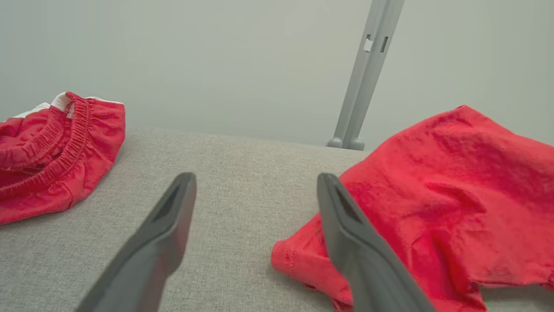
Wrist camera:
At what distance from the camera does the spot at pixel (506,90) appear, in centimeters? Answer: 77.1 centimeters
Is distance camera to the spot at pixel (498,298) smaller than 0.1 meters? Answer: no
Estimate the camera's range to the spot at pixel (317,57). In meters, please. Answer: 0.702 meters
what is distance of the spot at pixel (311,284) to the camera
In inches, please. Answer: 8.9 inches
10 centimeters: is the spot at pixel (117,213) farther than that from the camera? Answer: yes
